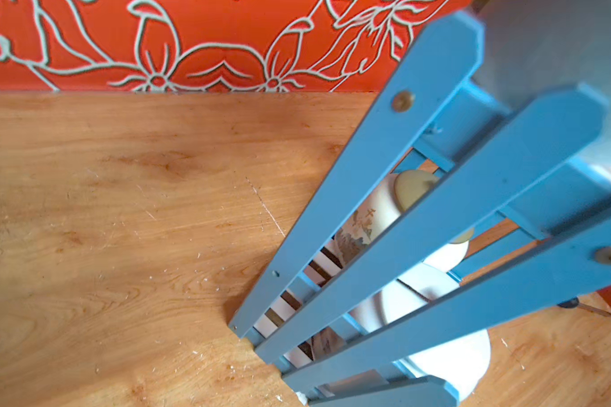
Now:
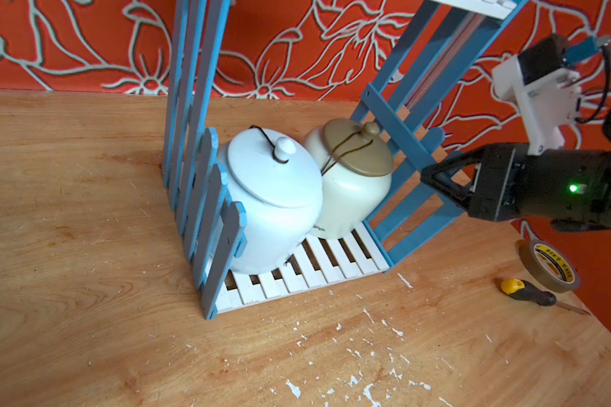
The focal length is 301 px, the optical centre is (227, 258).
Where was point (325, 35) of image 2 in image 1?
[337, 24]
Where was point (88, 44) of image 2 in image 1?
[93, 41]
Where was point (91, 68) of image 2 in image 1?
[97, 66]
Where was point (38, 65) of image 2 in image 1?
[44, 65]
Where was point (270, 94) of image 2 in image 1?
[279, 87]
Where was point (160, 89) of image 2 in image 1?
[167, 85]
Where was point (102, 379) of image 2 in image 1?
[109, 386]
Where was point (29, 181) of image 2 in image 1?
[37, 185]
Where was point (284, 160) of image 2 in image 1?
moved
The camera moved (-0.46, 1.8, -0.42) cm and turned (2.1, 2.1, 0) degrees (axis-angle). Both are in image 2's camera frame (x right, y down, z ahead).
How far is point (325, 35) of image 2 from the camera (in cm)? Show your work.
Match in image 1: (337, 24)
Lens distortion: small, but non-square pixels can throw off triangulation
Estimated depth: about 57.1 cm
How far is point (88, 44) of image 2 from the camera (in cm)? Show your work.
Match in image 1: (93, 41)
Lens distortion: small, but non-square pixels can throw off triangulation
Estimated depth: about 43.6 cm
